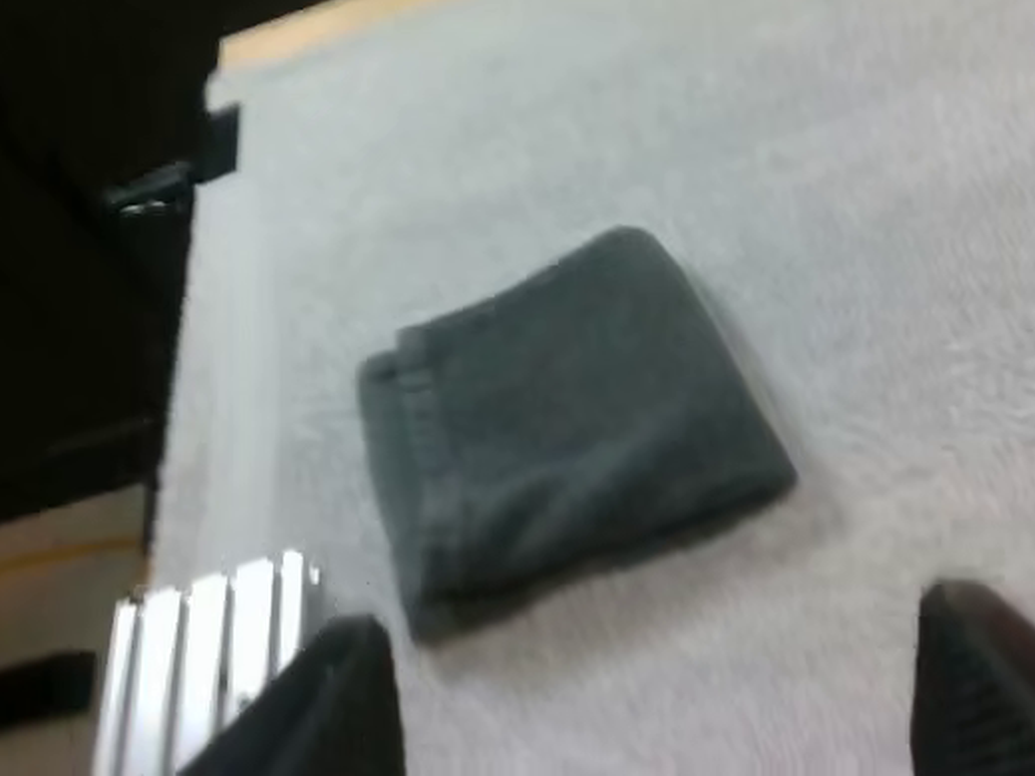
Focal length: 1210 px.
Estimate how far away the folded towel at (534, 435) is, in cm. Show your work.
Physical size ≈ 14.3 cm
Opposite edges: (379, 505), (729, 349)
Apparent size = √((729 − 379)² + (505 − 349)²) = 383 px
Distance = focal length × physical size / apparent size = 1210 × 14.3 / 383 = 45.2 cm
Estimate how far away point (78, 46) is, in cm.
97.6
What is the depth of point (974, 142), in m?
0.509
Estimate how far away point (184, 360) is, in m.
0.560
